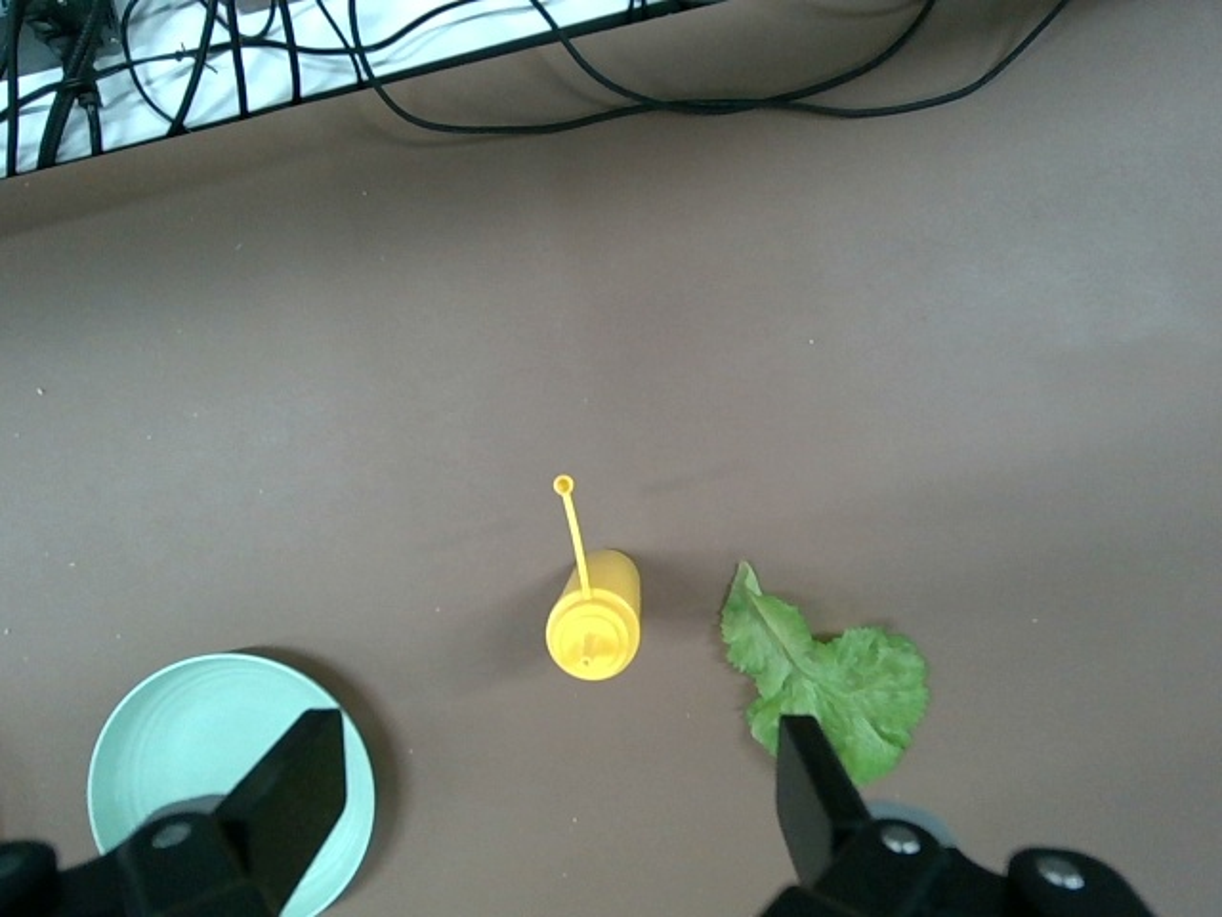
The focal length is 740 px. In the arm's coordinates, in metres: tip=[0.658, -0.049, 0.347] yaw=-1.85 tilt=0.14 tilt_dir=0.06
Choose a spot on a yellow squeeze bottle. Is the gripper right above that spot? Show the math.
Yellow squeeze bottle: at (592, 623)
Where the gripper would land: (615, 569)
Gap right in the picture: about -0.008 m
Gap up in the picture: about -0.017 m
Picture right, in the arm's axes = (cos(yaw), sin(yaw)) = (cos(-1.85), sin(-1.85)) = (-0.276, -0.961)
Picture up, in the arm's axes = (-sin(yaw), cos(yaw)) = (0.961, -0.276)
Move = gap right * picture right + gap up * picture up = -0.008 * (-0.276, -0.961) + (-0.017) * (0.961, -0.276) = (-0.014, 0.012) m
New position = tip + move = (0.658, -0.049) + (-0.014, 0.012) = (0.644, -0.037) m
Distance to move = sqrt((-0.014)^2 + 0.012^2) = 0.018 m
Lined up (within 0.02 m)? 0.018 < 0.02, so yes
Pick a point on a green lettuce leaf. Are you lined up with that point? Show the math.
Green lettuce leaf: at (829, 688)
Where the gripper would land: (615, 569)
Gap right in the picture: about 0.140 m
Gap up in the picture: about -0.091 m
Picture right, in the arm's axes = (cos(yaw), sin(yaw)) = (cos(-1.85), sin(-1.85)) = (-0.276, -0.961)
Picture up, in the arm's axes = (-sin(yaw), cos(yaw)) = (0.961, -0.276)
Move = gap right * picture right + gap up * picture up = 0.140 * (-0.276, -0.961) + (-0.091) * (0.961, -0.276) = (-0.126, -0.109) m
New position = tip + move = (0.658, -0.049) + (-0.126, -0.109) = (0.532, -0.158) m
Distance to move = sqrt((-0.126)^2 + (-0.109)^2) = 0.167 m
Lined up (within 0.02 m)? 0.167 >= 0.02, so no
